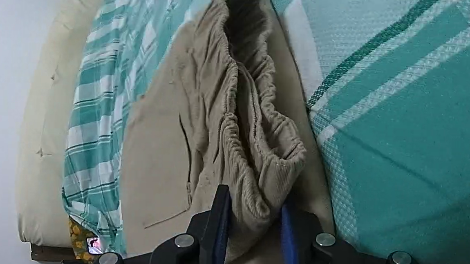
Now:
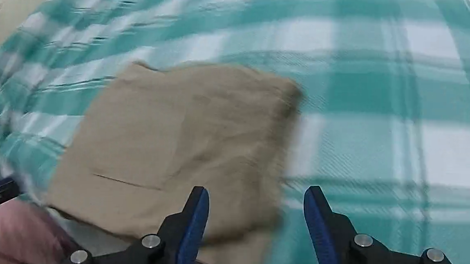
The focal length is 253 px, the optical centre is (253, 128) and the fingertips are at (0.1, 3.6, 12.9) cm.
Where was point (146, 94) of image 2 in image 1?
[146, 121]
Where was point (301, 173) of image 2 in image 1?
[314, 80]
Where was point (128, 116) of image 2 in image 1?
[143, 154]
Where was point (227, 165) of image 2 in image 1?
[220, 138]
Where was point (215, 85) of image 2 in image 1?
[177, 60]
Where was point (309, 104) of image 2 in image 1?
out of view
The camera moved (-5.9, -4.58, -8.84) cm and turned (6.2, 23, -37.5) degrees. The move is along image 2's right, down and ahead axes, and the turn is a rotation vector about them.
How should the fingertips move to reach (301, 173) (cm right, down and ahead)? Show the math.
Match in image 1: (314, 80)
Lens distortion: small
With the camera's turn undone = (314, 80) rotated by (-6.2, -23, 37.5) degrees = (225, 121)
Parallax in x = 225 - 301 = -76 px
Pixels from centre = 225 - 253 = -28 px
Depth = (focal length * move right - pixels from centre * move ahead) / parallax = (253 * (-5.9) - (-28) * (-8.84)) / (-76) = (-1492.7 - 247.52) / (-76) = -1740.22 / (-76) = 22.9 cm
Right of the camera ~ 4.5 cm
Down from the camera ~ 4.2 cm
Offset = (right, down, depth) - fingertips = (4.5, 4.2, 22.9) - (0.1, 3.6, 12.9) = (4.4, 0.6, 10.0) cm
Between the fingers? no
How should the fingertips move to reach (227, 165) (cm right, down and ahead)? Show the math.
Match in image 1: (220, 138)
Lens distortion: small
With the camera's turn undone = (220, 138) rotated by (-6.2, -23, 37.5) degrees = (103, 106)
Parallax in x = 103 - 227 = -124 px
Pixels from centre = 103 - 253 = -150 px
Depth = (focal length * move right - pixels from centre * move ahead) / parallax = (253 * (-5.9) - (-150) * (-8.84)) / (-124) = (-1492.7 - 1326) / (-124) = -2818.7 / (-124) = 22.7 cm
Right of the camera = (x - centre x) * depth / focal length = (227 - 253) * 22.7 / 253 = -2.3 cm
Down from the camera = (y - centre y) * depth / focal length = (165 - 128) * 22.7 / 253 = 3.3 cm
Offset = (right, down, depth) - fingertips = (-2.3, 3.3, 22.7) - (0.1, 3.6, 12.9) = (-2.4, -0.3, 9.8) cm
Between the fingers? no
